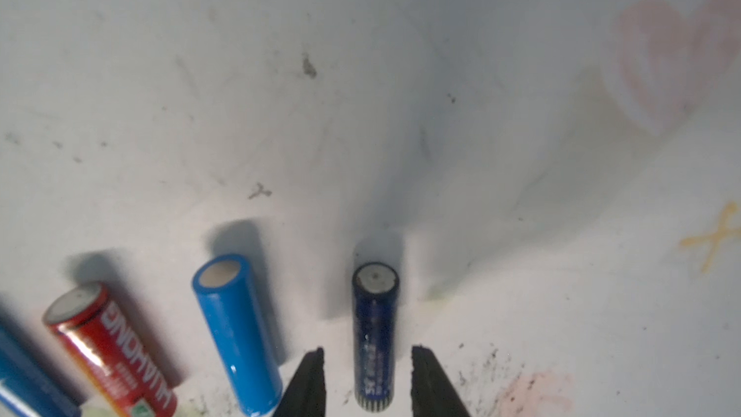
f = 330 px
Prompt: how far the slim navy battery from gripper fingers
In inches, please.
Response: 0.3 inches.

